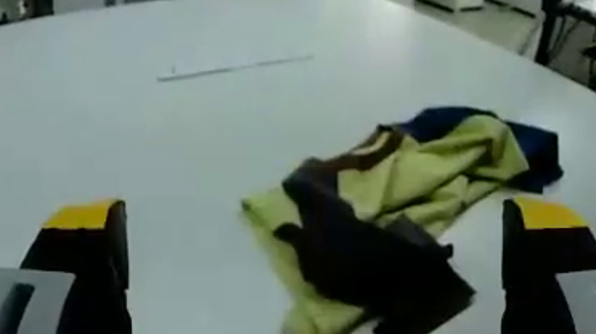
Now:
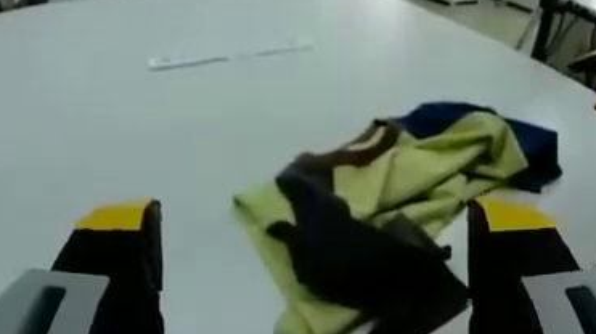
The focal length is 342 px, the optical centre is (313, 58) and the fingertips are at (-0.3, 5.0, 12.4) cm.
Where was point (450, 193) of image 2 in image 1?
[452, 194]
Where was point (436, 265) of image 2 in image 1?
[438, 264]
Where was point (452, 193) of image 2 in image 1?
[454, 194]
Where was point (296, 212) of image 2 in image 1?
[303, 215]
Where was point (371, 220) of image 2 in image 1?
[375, 221]
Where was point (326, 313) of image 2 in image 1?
[332, 311]
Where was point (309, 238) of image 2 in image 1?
[314, 239]
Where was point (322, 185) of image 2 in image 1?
[327, 188]
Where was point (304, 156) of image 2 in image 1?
[310, 161]
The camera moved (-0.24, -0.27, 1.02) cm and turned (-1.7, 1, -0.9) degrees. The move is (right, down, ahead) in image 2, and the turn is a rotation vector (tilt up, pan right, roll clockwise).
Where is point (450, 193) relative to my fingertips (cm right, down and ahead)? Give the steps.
Same point in image 1: (452, 194)
Lens distortion: too large to triangulate
Depth ≈ 28.7 cm
Right of the camera ≈ 13.0 cm
Down from the camera ≈ 12.8 cm
From the fingertips = (right, down, depth) − fingertips = (13.0, 12.8, 28.7) − (-0.3, 5.0, 12.4) = (13.3, 7.8, 16.3) cm
Between the fingers? no
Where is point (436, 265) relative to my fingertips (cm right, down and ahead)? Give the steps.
Same point in image 1: (438, 264)
Lens distortion: significant, but it mostly cancels in the depth
Without the rotation = (438, 264) rotated by (1.7, -1, 0.9) degrees = (426, 251)
Parallax in y = 251 − 265 = -14 px
Pixels from centre = 251 − 58 = 193 px
Depth = (focal length × move down − pixels from centre × move ahead) ÷ parallax = (342 × (-0.27) − 193 × 1.02) ÷ (-14) = (-92.34 − 196.86) ÷ (-14) = -289.2 ÷ (-14) = 20.7 cm
Right of the camera ≈ 9.0 cm
Down from the camera ≈ 15.4 cm
From the fingertips = (right, down, depth) − fingertips = (9.0, 15.4, 20.7) − (-0.3, 5.0, 12.4) = (9.3, 10.4, 8.3) cm
Between the fingers? no
